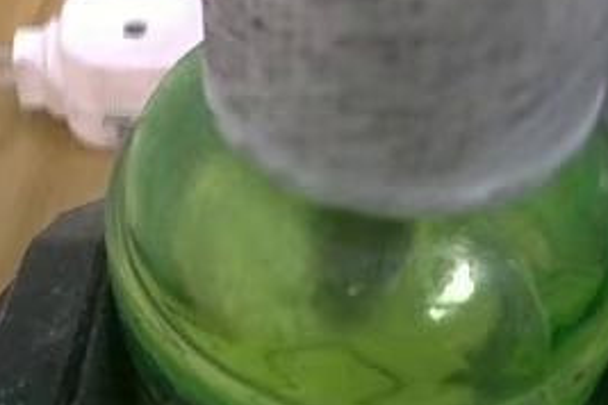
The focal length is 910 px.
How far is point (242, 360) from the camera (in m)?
0.061
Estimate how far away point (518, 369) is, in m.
0.062
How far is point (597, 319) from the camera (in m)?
0.066
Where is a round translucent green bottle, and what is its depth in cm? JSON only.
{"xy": [363, 383], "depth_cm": 5.9}
